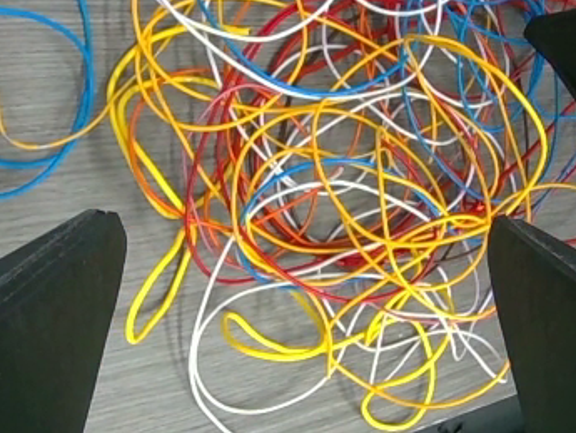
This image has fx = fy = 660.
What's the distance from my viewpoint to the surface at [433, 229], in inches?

13.2 inches

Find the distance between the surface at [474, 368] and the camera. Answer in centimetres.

38.5 centimetres

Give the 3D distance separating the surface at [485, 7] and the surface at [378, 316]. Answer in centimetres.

17.4 centimetres

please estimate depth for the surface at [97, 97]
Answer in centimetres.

26.7 centimetres

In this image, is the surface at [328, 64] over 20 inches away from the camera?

no

